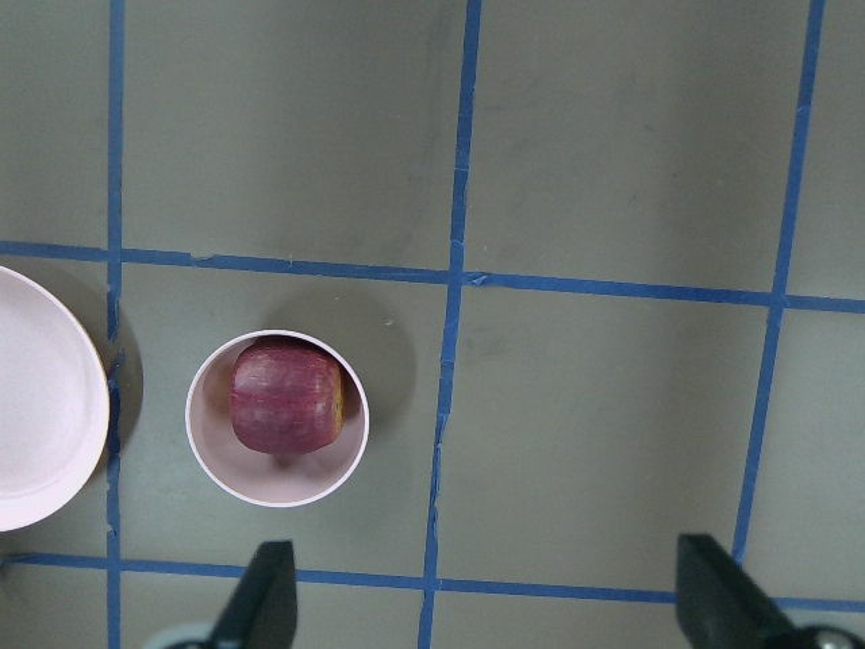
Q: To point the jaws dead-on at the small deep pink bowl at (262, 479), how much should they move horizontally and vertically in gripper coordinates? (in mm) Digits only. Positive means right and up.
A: -134, -77
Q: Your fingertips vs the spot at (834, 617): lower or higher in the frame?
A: Higher.
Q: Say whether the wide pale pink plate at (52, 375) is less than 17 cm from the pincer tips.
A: Nope.
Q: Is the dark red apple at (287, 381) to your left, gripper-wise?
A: Yep.
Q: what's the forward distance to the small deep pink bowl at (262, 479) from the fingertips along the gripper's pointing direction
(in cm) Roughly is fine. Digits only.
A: 27
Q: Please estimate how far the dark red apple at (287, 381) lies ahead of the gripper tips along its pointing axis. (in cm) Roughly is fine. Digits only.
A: 24
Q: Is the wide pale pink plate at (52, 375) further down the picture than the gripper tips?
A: Nope.
